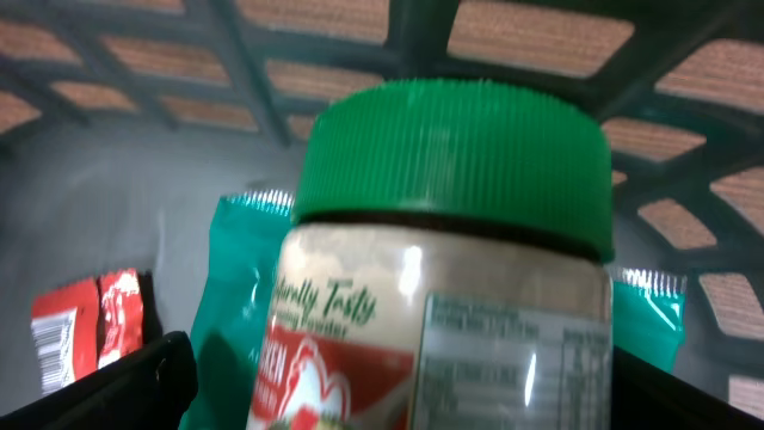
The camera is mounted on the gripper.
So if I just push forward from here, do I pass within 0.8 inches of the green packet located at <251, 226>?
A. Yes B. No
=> B.
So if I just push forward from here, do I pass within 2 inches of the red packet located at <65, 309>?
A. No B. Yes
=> A.
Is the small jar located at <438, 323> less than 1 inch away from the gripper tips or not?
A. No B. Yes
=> A.
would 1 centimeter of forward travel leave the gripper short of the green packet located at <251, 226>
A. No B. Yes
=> B.
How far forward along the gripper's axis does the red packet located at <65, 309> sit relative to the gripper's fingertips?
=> 2.2 centimeters.
